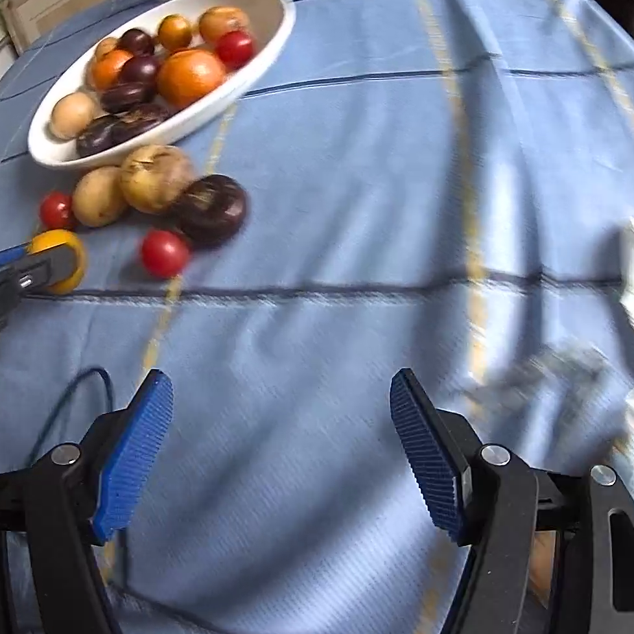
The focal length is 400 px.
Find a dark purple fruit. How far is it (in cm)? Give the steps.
Location: (210, 210)
Opposite edges: (185, 236), (238, 183)
Apparent size = √((238 − 185)² + (236 − 183)²) = 75 px
True size ≈ 4.0 cm
Distance from the camera = focal length × true size / apparent size = 400 × 4.0 / 75 = 21.3 cm
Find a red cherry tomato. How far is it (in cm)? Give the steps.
Location: (163, 251)
Opposite edges: (153, 275), (174, 234)
Apparent size = √((174 − 153)² + (275 − 234)²) = 46 px
True size ≈ 2.4 cm
Distance from the camera = focal length × true size / apparent size = 400 × 2.4 / 46 = 20.9 cm
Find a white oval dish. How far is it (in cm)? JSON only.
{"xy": [271, 11], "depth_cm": 28.9}
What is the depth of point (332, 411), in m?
0.159
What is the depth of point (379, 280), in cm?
18.0
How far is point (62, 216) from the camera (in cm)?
24.6
